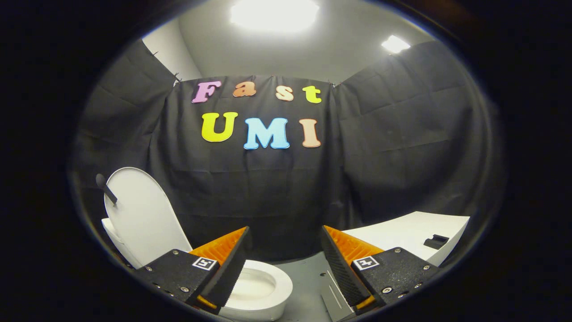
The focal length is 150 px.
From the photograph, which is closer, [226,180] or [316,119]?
[226,180]

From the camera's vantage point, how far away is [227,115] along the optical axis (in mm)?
1020

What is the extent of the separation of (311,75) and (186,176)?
2.02 m

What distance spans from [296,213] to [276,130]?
0.72 meters

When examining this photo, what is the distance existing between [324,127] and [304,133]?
211 millimetres

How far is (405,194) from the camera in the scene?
0.67m

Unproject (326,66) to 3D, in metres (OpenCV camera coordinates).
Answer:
(0.495, -1.590, 1.535)

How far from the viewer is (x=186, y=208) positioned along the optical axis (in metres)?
0.80

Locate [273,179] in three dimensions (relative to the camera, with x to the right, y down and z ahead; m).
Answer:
(-0.121, 0.098, 1.001)

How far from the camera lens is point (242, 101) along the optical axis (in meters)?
1.08

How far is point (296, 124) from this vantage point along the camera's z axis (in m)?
1.14

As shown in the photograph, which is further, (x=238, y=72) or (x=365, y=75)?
(x=238, y=72)

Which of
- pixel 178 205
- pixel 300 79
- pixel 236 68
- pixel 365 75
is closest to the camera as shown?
pixel 178 205

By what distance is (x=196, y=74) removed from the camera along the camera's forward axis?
149.0 centimetres

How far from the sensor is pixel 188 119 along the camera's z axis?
92.3 centimetres

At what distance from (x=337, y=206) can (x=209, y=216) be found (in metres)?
0.95

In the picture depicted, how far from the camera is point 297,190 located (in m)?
1.03

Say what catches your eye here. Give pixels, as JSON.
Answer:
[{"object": "lid", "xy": [139, 214]}, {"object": "bowl", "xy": [261, 285]}]
